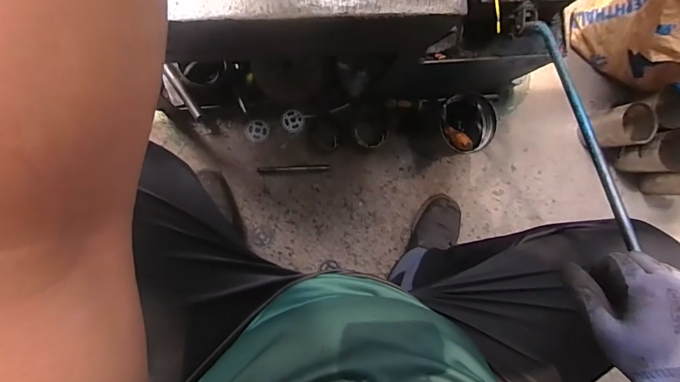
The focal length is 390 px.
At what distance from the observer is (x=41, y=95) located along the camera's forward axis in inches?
4.68

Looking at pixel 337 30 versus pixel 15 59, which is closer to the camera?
pixel 15 59

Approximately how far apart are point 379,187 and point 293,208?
0.200m

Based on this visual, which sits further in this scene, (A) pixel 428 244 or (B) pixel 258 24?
(A) pixel 428 244

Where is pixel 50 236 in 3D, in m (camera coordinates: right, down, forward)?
(-0.098, 0.015, 0.133)

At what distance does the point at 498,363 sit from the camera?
0.501m

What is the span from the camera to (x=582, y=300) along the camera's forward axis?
14.03 inches

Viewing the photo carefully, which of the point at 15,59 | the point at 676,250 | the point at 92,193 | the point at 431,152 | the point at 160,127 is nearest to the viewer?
the point at 15,59

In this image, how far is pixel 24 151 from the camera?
0.119 m

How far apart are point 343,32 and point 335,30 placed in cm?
1.6

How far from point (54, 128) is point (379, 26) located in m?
0.706

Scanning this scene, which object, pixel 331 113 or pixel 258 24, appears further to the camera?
pixel 331 113

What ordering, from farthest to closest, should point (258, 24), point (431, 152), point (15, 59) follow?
point (431, 152) > point (258, 24) > point (15, 59)

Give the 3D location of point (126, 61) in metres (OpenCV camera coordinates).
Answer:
(-0.077, -0.046, 0.141)

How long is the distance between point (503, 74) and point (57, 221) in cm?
88.3

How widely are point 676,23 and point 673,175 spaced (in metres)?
0.369

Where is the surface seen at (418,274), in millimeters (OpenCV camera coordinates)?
(159, 167, 787)

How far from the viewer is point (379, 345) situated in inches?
14.94

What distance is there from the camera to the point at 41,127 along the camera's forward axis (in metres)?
0.120

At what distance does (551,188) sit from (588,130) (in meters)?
0.563

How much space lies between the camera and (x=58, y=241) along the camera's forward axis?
0.137 metres

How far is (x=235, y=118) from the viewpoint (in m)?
0.838

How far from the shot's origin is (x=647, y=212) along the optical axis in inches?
39.60
